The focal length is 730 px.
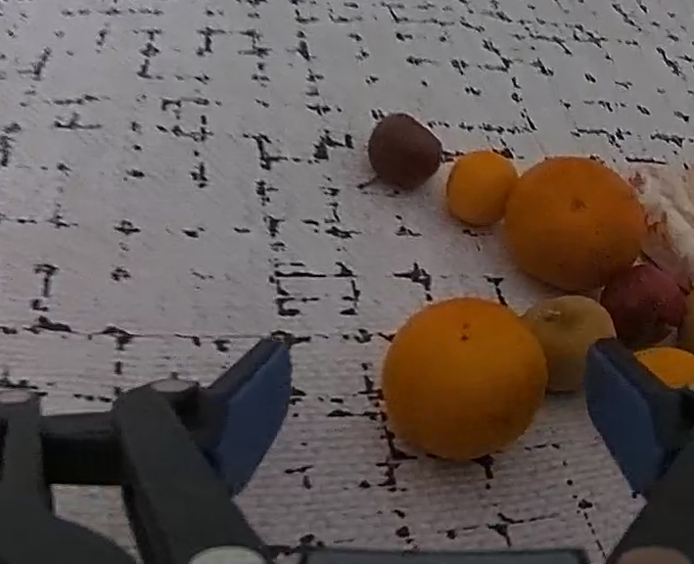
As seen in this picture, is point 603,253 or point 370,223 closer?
point 603,253

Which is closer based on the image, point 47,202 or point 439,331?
point 439,331

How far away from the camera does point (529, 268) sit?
21.4 cm

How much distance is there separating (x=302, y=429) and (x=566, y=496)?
0.07 m

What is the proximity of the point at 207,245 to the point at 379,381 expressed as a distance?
0.216 feet

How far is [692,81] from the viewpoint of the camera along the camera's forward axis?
34.2 cm

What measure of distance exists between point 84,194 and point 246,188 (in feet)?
0.17

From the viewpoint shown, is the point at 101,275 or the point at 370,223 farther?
the point at 370,223

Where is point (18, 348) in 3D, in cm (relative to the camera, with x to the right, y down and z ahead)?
(-8.5, 1.9, 17.5)

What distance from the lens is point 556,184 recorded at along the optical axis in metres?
0.21

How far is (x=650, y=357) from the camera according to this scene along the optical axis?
180 mm

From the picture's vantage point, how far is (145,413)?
0.10 meters

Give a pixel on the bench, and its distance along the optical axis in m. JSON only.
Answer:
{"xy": [58, 116], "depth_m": 0.241}

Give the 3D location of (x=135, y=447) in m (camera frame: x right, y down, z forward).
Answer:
(-0.026, 0.021, 0.086)

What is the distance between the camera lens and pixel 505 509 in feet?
0.54

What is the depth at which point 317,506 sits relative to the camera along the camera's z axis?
0.524ft

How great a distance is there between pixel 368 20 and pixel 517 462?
0.23 metres

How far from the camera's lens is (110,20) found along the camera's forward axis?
11.70 inches
